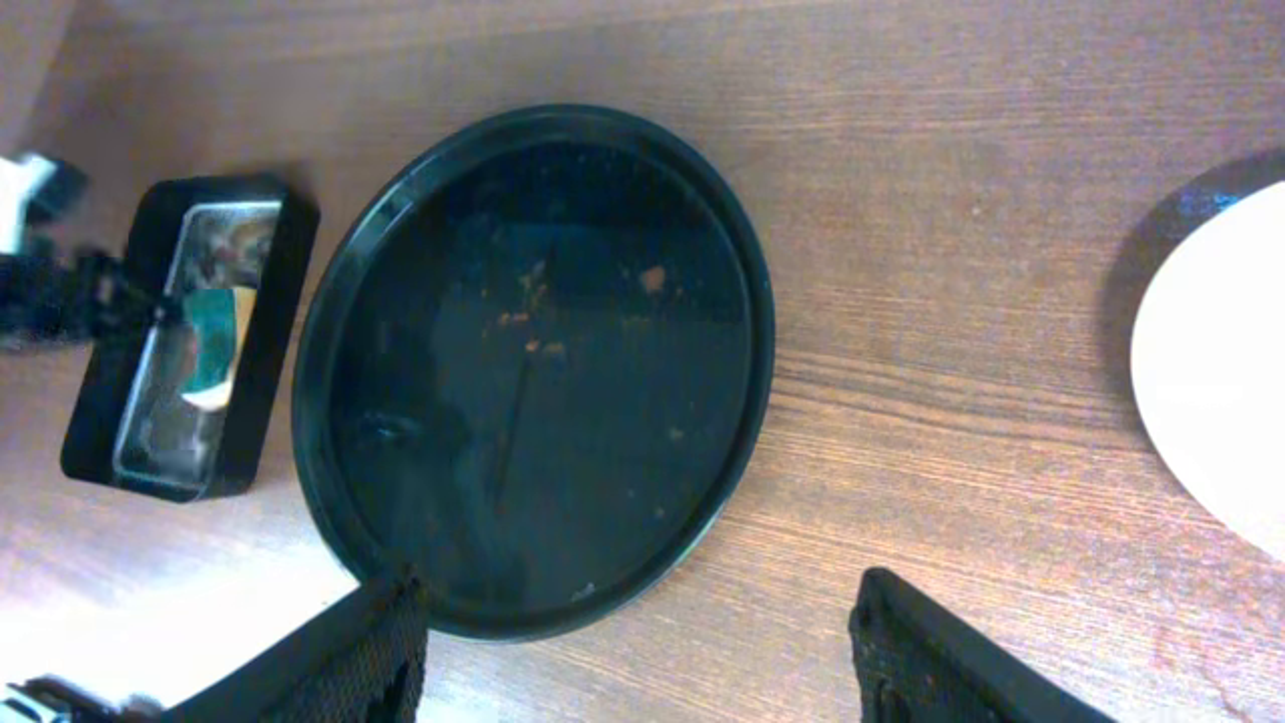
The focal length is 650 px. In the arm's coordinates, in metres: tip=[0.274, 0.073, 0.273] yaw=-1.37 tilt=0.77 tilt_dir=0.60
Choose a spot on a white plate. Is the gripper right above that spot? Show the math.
White plate: at (1225, 382)
Where the gripper would land: (821, 558)
Offset right in the picture ≈ 0.190 m
Offset up in the picture ≈ 0.083 m
Picture right, in the arm's axes = (cos(yaw), sin(yaw)) = (cos(-1.37), sin(-1.37)) = (0.199, -0.980)
Picture up, in the arm's axes = (-sin(yaw), cos(yaw)) = (0.980, 0.199)
Move = offset right * picture right + offset up * picture up = 0.190 * (0.199, -0.980) + 0.083 * (0.980, 0.199) = (0.119, -0.170) m
New position = tip + move = (0.274, 0.073) + (0.119, -0.170) = (0.393, -0.097) m
Length of the move = sqrt(0.119^2 + (-0.170)^2) = 0.208 m
Lined up (within 0.02 m)? 0.208 >= 0.02, so no
